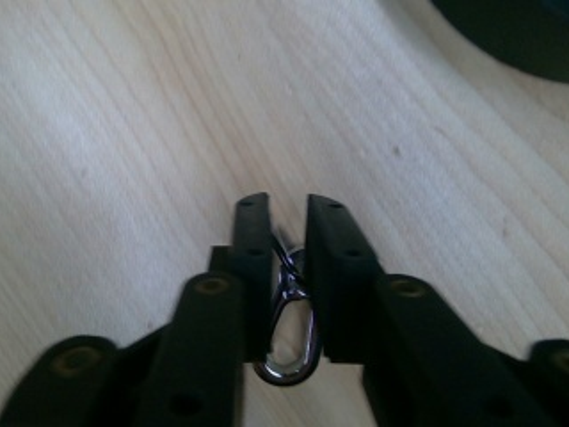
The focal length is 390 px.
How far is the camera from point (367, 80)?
0.13m

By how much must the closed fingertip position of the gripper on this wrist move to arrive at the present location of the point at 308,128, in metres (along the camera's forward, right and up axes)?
(0.015, 0.007, 0.034)

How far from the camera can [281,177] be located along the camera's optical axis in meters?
0.13

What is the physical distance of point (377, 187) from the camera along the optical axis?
0.432ft

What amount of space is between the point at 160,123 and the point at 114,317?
66 mm

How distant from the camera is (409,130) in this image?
0.13m

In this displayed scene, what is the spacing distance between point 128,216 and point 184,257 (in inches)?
0.89

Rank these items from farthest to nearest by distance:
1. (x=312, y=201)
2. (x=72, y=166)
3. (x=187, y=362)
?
1. (x=72, y=166)
2. (x=312, y=201)
3. (x=187, y=362)

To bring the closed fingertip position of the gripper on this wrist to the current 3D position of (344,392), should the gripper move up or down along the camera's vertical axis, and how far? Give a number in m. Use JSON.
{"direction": "down", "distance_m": 0.056}

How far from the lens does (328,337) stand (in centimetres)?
8.0

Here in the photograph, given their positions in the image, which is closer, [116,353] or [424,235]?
[116,353]

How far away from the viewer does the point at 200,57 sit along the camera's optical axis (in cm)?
12.2

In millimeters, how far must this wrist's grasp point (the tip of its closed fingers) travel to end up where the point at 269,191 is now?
21

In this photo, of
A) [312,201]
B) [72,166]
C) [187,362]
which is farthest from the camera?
[72,166]

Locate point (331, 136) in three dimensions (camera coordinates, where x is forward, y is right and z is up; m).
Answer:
(0.129, 0.015, 0.025)

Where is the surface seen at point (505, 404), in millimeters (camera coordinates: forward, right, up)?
(50, 27, -24)

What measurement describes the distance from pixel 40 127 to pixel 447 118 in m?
0.13

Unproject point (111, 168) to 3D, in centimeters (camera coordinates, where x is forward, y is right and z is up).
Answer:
(12.2, -5.6, 1.5)

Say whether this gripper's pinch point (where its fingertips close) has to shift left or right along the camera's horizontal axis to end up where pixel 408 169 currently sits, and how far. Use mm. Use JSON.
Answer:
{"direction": "right", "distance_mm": 41}

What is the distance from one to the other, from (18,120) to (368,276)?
4.63 inches

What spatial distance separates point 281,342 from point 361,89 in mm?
88

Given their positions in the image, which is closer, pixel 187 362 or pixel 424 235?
pixel 187 362

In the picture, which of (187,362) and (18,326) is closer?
(187,362)

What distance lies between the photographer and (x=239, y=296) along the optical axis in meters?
0.07

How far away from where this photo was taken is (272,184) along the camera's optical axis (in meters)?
0.13

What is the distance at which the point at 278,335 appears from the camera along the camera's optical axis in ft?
0.42

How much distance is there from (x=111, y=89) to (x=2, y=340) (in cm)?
9.1
